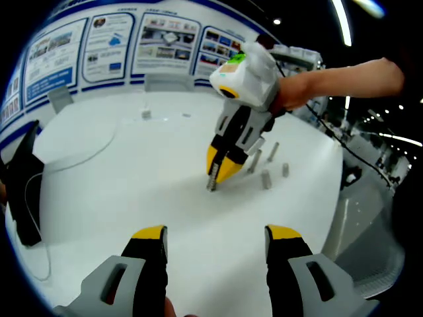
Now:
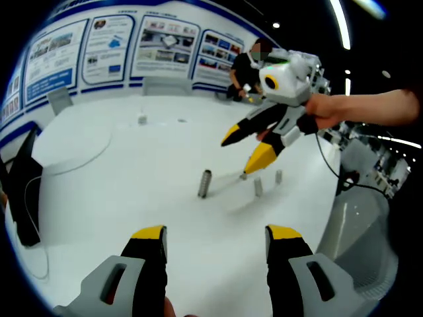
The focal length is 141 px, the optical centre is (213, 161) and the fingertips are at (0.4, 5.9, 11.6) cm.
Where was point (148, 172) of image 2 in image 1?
[152, 167]
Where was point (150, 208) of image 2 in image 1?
[153, 204]
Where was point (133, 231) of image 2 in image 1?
[133, 231]
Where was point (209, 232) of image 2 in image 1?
[214, 227]
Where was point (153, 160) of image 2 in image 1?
[158, 155]
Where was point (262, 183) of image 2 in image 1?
[270, 177]
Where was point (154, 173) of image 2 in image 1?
[158, 167]
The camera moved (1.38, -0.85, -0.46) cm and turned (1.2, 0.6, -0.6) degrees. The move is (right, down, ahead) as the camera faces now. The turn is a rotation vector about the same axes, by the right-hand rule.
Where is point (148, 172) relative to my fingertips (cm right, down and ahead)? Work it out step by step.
Match in image 1: (152, 167)
Lens distortion: small
With the camera's turn undone = (152, 167) rotated by (-1.2, -0.6, 0.6) degrees = (150, 169)
Disparity in y = 169 − 172 = -3 px, too small to triangulate
Estimated depth ≈ 26.6 cm
Right of the camera ≈ -13.5 cm
Down from the camera ≈ 2.3 cm
From the fingertips = (right, down, depth) − fingertips = (-13.5, 2.3, 26.6) − (0.4, 5.9, 11.6) = (-13.9, -3.6, 15.0) cm
Between the fingers? no
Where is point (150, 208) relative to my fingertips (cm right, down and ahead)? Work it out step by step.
Match in image 1: (153, 204)
Lens distortion: too large to triangulate
Estimated depth ≈ 20.3 cm
Right of the camera ≈ -10.3 cm
Down from the camera ≈ 7.6 cm
From the fingertips = (right, down, depth) − fingertips = (-10.3, 7.6, 20.3) − (0.4, 5.9, 11.6) = (-10.7, 1.7, 8.7) cm
Between the fingers? no
